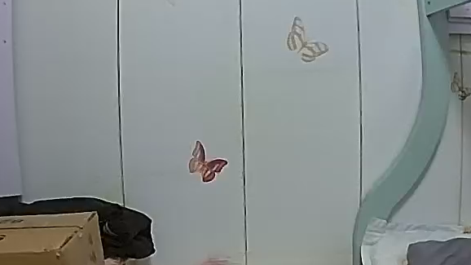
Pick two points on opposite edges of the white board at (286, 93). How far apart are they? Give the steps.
True span ≈ 38.1 cm
Endpoints: (244, 94), (359, 92)
Span in pixels = sqrt((359 - 244)^2 + (94 - 92)^2) = 115 px
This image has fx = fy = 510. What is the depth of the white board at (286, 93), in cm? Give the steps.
Distance from the camera = focal length * true span / span in pixels = 510 * 38.1 / 115 = 169.0 cm
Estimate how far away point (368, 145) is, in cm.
165.8
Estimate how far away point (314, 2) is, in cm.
159.0
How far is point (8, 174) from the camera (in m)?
1.482
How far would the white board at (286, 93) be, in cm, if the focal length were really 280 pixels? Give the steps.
Distance from the camera = focal length * true span / span in pixels = 280 * 38.1 / 115 = 92.8 cm
